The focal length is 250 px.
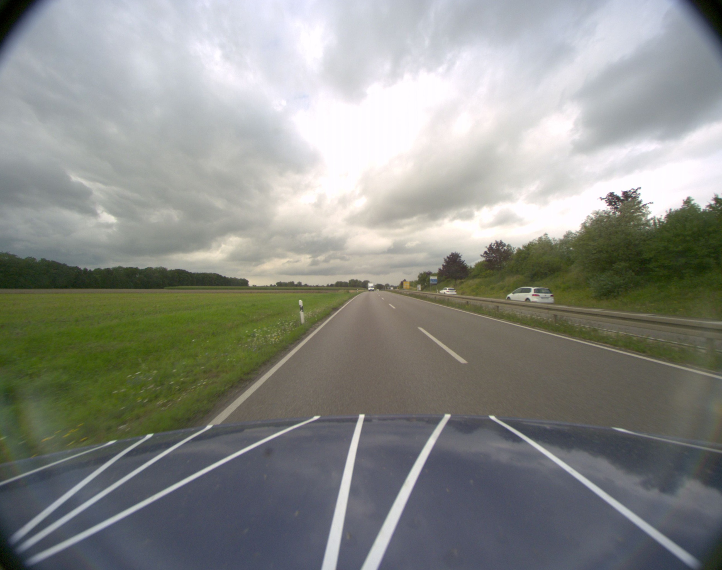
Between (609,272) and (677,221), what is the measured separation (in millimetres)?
5299

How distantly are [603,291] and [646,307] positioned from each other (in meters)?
3.91

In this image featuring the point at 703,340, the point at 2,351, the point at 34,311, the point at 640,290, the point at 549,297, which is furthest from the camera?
the point at 640,290

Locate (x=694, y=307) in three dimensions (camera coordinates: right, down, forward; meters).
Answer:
(20.45, 1.21, 15.59)

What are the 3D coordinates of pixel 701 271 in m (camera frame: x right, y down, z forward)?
(24.23, -1.17, 18.13)

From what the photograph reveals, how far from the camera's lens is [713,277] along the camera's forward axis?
55.1 ft

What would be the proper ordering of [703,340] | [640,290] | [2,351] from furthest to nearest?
[640,290] > [2,351] > [703,340]

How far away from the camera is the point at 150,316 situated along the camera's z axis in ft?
36.2

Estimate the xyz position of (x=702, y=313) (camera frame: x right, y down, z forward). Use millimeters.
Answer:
(19660, 1504, 14634)

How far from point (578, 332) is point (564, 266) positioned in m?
29.8

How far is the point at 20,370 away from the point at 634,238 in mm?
33176

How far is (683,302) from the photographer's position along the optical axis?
16.6 meters

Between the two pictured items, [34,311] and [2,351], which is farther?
[34,311]

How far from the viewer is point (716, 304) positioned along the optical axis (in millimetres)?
14773

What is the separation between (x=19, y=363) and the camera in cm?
483

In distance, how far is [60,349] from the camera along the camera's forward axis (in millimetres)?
5759

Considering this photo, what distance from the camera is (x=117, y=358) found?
598 centimetres

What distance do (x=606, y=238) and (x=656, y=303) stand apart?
699 centimetres

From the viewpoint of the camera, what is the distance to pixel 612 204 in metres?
25.8

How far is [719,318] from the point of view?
1365 cm

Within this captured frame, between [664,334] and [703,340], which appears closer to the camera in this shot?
[703,340]

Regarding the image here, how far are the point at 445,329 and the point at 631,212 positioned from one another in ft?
80.5

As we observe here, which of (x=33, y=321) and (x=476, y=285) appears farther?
(x=476, y=285)
